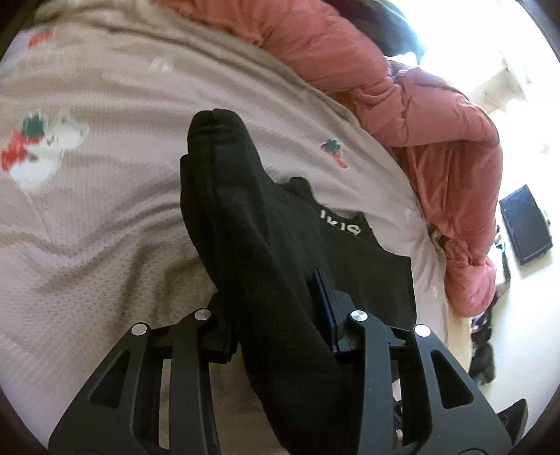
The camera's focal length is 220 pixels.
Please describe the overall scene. A crumpled black cloth lies on a pale sheet decorated with small printed motifs in red and green. A puffy pink cover is bunched along the upper right, and the dark fingers of a gripper extend in from the bottom of the view.
What's the distance to the pink puffy quilt seen at (420, 123) from the camera position? Measure in inches. 14.9 inches
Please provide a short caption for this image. Gripper over dark cloth on a bed
How far from the camera would you say the pale pink sheet seen at (105, 217) is? Measure in inches. 4.6 inches
For the log: distance between the pale pink sheet seen at (105, 217) and pixel (179, 231)? Measure in inches. 2.4 inches
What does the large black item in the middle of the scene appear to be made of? It appears to be made of soft fabric.
what is distance between the pink puffy quilt seen at (420, 123) and pixel (343, 175)
Measure in inches. 10.7 inches
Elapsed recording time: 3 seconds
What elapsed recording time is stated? The stated elapsed recording time is 3 seconds.
